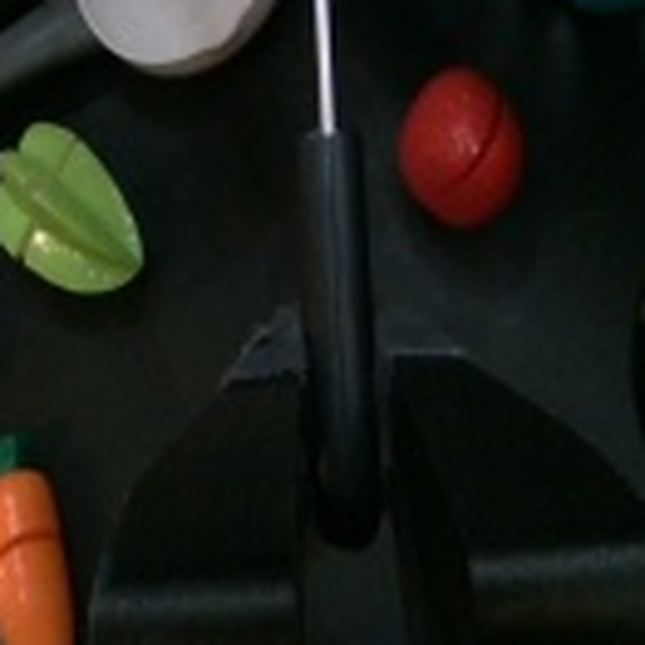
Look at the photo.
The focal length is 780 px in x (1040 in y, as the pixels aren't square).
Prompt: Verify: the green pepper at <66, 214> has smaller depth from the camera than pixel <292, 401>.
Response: Nope.

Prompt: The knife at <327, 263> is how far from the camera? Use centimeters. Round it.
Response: 12 cm.

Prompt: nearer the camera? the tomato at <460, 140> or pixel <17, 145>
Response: The tomato at <460, 140>.

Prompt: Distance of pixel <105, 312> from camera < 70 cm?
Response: Yep.

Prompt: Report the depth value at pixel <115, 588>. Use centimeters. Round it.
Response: 7 cm.

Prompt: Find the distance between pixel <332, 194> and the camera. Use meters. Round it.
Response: 0.12 m.

